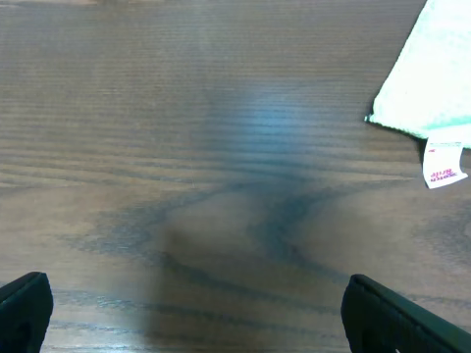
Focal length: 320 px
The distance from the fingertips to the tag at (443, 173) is 20cm.
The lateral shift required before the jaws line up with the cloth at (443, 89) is 19cm to the right.
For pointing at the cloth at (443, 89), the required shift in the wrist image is up.
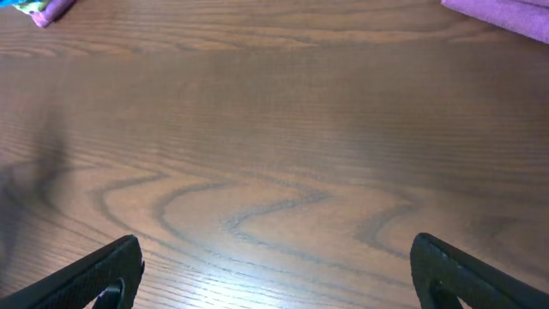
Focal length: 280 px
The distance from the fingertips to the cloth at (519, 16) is 33cm.
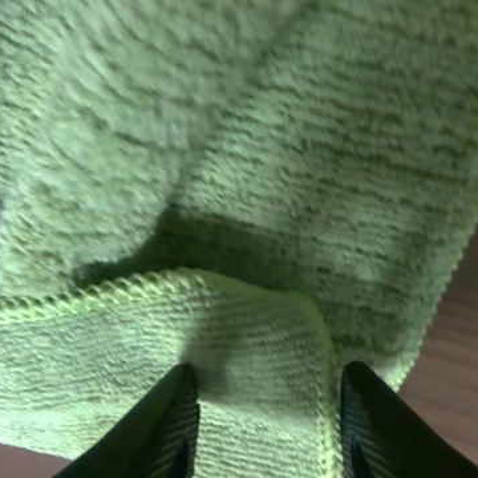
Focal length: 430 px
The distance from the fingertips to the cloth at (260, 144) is 5cm.
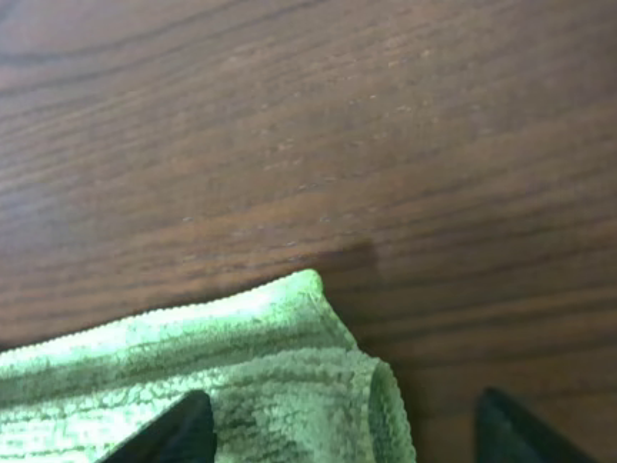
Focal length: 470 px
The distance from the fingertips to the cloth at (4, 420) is 10cm.
